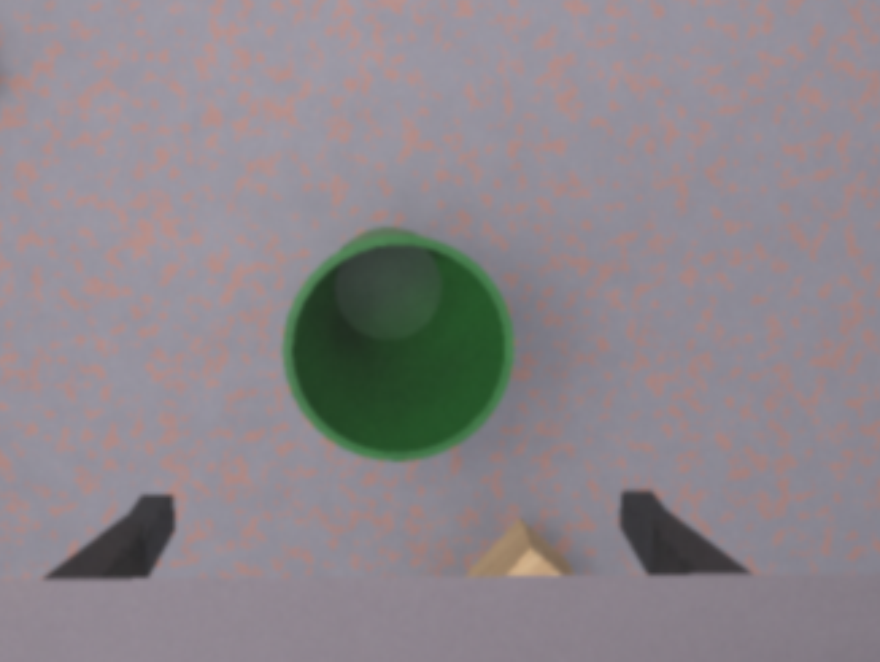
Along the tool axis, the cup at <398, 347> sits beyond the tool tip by 22.5 cm.
